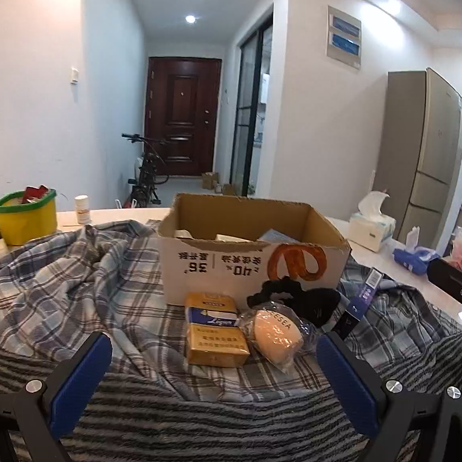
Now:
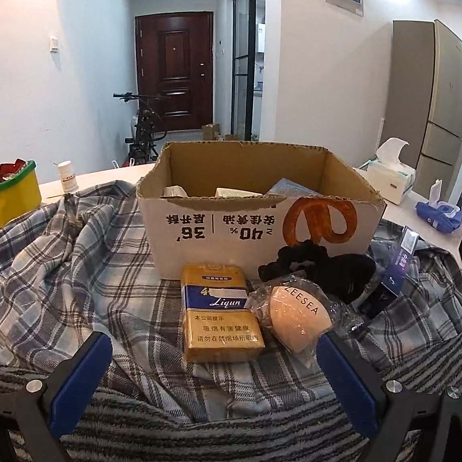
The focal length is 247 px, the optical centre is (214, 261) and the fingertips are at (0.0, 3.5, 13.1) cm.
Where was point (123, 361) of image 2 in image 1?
[137, 358]
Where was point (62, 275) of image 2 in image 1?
[83, 292]
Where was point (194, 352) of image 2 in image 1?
[195, 353]
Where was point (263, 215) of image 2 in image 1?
[252, 257]
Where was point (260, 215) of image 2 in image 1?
[250, 256]
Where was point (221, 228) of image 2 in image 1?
[220, 265]
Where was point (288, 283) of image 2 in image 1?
[269, 308]
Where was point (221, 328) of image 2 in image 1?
[216, 339]
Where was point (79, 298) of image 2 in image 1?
[102, 309]
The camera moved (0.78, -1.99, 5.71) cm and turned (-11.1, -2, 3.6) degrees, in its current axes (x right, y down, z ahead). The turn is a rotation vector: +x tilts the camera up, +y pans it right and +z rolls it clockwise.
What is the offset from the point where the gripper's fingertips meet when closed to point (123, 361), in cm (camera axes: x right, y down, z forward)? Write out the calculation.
In image 1: (137, 358)
Lens distortion: large, but it has little effect on this depth
Without the rotation = (137, 358) rotated by (11.1, 2, -3.6) degrees = (155, 309)
Shift in y = 309 - 361 = -52 px
Pixels from centre = 309 - 261 = 48 px
Depth = (focal length * move down - pixels from centre * move ahead) / shift = (247 * (-1.99) - 48 * 5.71) / (-52) = (-491.53 - 274.08) / (-52) = -765.61 / (-52) = 14.7 cm
Right of the camera: about -6.1 cm
Down from the camera: about 6.6 cm
Offset = (right, down, depth) - fingertips = (-6.1, 6.6, 14.7) - (0.0, 3.5, 13.1) = (-6.1, 3.1, 1.6) cm
Would closing now pinch that exact spot? no
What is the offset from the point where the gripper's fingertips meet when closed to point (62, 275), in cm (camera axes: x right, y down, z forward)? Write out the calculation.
In image 1: (83, 292)
Lens distortion: too large to triangulate
Estimated depth: about 22.0 cm
Right of the camera: about -15.8 cm
Down from the camera: about 1.4 cm
Offset = (right, down, depth) - fingertips = (-15.8, 1.4, 22.0) - (0.0, 3.5, 13.1) = (-15.8, -2.1, 8.9) cm
Would closing now pinch that exact spot? no
